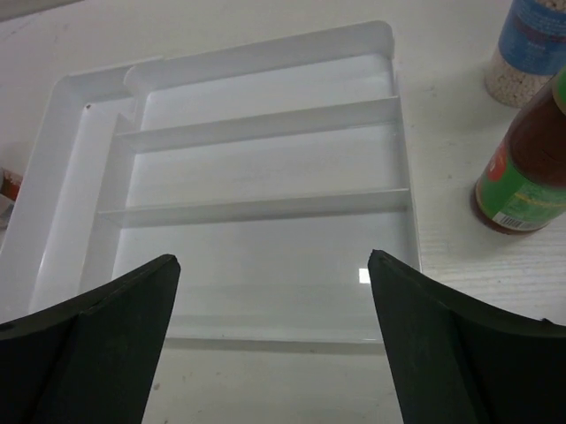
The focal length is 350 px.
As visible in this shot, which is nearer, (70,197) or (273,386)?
(273,386)

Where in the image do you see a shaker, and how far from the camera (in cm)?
(531, 44), 22.6 cm

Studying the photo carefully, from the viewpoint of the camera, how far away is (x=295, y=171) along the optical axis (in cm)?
30.6

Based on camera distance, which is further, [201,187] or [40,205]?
[40,205]

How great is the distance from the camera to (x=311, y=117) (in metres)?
0.30

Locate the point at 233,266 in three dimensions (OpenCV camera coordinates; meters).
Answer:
(-0.043, 0.043, 0.291)

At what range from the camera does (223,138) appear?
12.99 inches

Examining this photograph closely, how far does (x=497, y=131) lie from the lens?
0.903ft

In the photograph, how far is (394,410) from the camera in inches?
8.99

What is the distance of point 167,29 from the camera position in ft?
1.39

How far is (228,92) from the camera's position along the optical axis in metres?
0.36

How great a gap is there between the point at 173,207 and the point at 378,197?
0.18m

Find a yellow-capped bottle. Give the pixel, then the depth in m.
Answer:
[526, 168], 0.176 m

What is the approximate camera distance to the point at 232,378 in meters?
0.26

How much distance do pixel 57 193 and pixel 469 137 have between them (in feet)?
1.32

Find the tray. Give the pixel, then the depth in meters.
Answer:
(265, 212), 0.299 meters

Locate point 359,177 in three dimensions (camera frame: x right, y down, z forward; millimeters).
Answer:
(62, -32, 289)

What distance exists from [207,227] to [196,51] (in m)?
0.22

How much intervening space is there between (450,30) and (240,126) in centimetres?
21.4

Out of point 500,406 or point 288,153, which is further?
point 288,153
